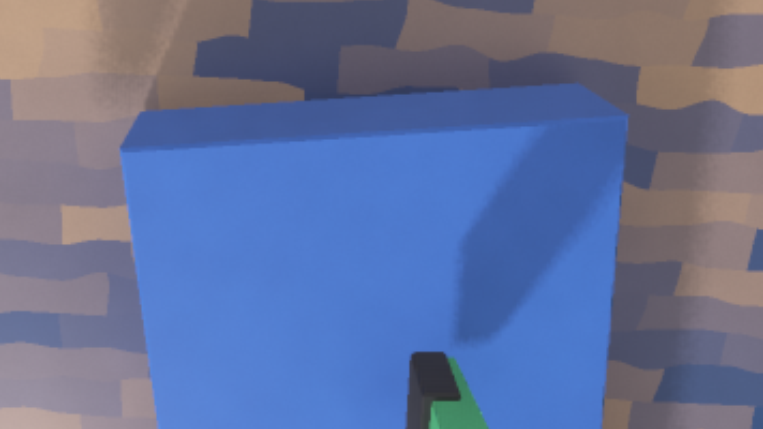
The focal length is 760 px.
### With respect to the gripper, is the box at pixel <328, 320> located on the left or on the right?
Right.

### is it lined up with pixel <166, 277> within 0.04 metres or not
Yes.

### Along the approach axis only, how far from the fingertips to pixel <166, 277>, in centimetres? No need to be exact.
Around 1 centimetre.

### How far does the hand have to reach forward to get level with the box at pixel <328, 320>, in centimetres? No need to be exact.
Around 1 centimetre.

